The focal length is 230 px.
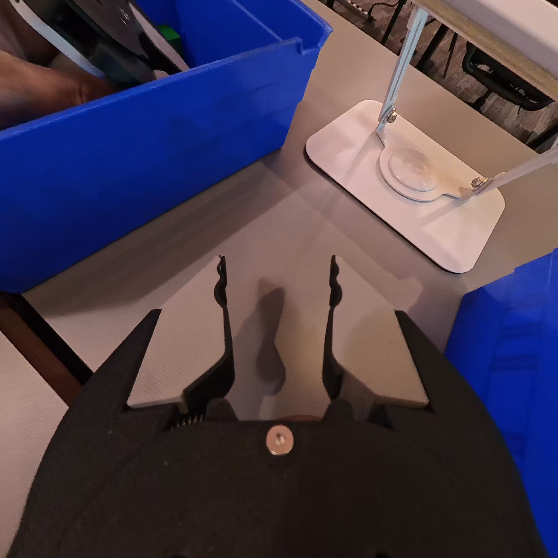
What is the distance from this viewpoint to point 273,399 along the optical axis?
6.63 inches

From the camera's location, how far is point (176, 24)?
26.1 centimetres

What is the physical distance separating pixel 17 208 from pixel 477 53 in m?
1.911

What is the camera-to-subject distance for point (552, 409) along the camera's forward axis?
0.359ft

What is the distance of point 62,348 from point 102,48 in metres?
0.174

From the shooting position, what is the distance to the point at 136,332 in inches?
3.16

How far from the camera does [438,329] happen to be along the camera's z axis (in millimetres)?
214

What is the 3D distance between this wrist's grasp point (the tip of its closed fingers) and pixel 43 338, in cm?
16.7

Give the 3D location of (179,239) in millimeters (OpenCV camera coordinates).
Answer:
(-85, -34, 200)

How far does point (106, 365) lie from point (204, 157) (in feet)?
0.541

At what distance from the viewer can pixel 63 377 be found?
0.495ft

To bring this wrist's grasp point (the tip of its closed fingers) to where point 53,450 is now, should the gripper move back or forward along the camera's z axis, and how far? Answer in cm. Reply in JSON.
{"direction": "back", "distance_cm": 10.1}

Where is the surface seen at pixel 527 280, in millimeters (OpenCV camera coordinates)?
(181, 1, 170)

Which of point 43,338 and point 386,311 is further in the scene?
point 43,338

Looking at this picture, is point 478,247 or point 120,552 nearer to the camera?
point 120,552

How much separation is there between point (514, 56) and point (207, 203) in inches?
8.72

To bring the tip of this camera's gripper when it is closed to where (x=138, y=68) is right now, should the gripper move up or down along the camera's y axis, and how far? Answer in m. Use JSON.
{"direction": "up", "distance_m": 0.102}

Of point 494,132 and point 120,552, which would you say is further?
point 494,132

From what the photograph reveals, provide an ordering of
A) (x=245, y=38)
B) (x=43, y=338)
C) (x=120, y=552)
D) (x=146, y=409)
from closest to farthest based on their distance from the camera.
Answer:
(x=120, y=552) → (x=146, y=409) → (x=43, y=338) → (x=245, y=38)

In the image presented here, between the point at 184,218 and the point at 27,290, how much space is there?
0.120 meters

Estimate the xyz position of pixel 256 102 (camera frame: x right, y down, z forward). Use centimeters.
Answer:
(-1.7, -13.2, 17.5)

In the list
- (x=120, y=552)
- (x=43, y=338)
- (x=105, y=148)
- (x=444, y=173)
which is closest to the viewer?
(x=120, y=552)

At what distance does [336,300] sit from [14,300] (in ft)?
0.709

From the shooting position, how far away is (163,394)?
6.2cm

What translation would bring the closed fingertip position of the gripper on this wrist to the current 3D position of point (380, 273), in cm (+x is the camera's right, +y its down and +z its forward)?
(9.8, 0.9, 7.3)

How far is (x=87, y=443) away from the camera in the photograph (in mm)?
52

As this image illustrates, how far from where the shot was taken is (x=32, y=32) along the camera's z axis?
12.8cm
